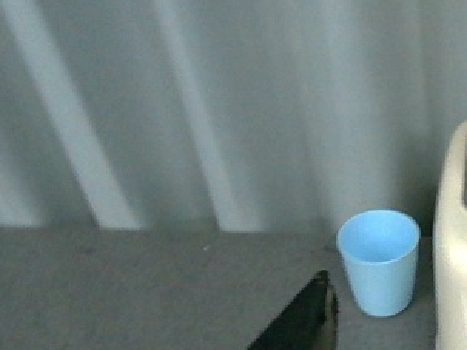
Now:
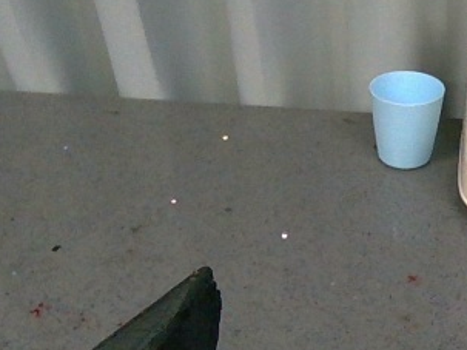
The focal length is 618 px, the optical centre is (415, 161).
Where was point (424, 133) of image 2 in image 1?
[400, 283]
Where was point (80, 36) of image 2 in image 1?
[52, 166]
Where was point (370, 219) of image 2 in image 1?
out of view
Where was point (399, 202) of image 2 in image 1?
out of view
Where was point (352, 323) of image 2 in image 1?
out of view
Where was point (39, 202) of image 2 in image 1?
out of view
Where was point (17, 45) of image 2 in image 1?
out of view
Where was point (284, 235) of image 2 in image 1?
out of view
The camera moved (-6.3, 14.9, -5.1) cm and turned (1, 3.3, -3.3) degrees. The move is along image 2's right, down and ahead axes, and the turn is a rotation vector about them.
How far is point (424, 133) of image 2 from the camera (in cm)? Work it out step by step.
In image 1: (400, 283)
Lens distortion: small
With the camera's turn undone = (400, 283) rotated by (-1, -3.3, 3.3) degrees = (357, 293)
Parallax in y = 293 - 133 = 160 px
Pixels from centre = 293 - 161 = 132 px
Depth = (focal length * move down - pixels from centre * move ahead) / parallax = (618 * 14.9 - 132 * (-5.1)) / 160 = (9208.2 - (-673.2)) / 160 = 9881.4 / 160 = 61.8 cm
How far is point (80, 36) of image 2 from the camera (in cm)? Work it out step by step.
In image 1: (52, 166)
Lens distortion: small
With the camera's turn undone = (52, 166) rotated by (-1, -3.3, 3.3) degrees = (2, 154)
Parallax in y = 154 - 36 = 118 px
Pixels from centre = 154 - 161 = -7 px
Depth = (focal length * move down - pixels from centre * move ahead) / parallax = (618 * 14.9 - (-7) * (-5.1)) / 118 = (9208.2 - 35.7) / 118 = 9172.5 / 118 = 77.7 cm
